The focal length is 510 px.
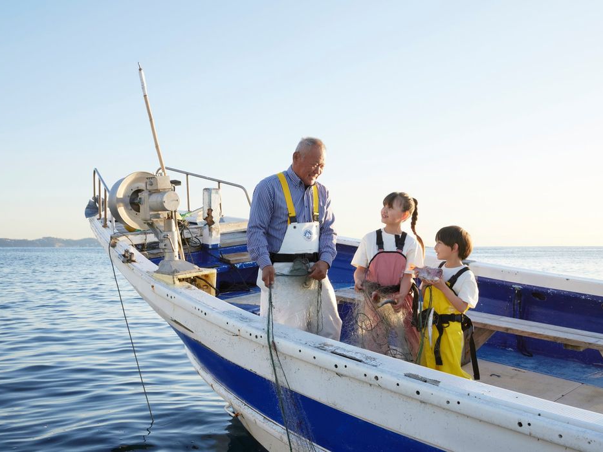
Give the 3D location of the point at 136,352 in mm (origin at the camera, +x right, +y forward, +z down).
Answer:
(-2739, 8500, 2112)

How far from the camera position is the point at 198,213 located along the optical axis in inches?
343

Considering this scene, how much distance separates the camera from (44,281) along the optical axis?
78.0 ft

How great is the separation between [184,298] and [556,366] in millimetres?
3197

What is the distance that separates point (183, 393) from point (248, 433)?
5.29 ft

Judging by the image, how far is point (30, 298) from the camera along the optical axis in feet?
53.9

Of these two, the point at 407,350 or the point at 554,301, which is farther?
the point at 554,301

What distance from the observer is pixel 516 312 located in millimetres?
5064

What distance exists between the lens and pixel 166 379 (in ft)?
23.0

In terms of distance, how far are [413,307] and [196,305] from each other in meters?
1.50

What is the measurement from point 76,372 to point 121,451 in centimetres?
295

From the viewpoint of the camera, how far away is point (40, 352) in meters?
8.48

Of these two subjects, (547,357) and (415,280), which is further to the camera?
(547,357)

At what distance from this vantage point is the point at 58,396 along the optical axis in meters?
6.18

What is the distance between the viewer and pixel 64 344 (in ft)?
29.6

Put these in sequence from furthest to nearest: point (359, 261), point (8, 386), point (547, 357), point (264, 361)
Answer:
point (8, 386) → point (547, 357) → point (359, 261) → point (264, 361)

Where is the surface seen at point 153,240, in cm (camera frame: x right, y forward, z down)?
(-215, 740, 21)

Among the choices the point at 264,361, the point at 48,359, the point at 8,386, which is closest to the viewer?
the point at 264,361

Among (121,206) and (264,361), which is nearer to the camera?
(264,361)

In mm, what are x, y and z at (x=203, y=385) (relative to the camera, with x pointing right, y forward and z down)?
(-1307, 6804, 2134)

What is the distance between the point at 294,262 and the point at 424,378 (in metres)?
1.39

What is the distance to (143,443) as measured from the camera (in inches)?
194

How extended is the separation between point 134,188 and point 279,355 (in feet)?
7.13
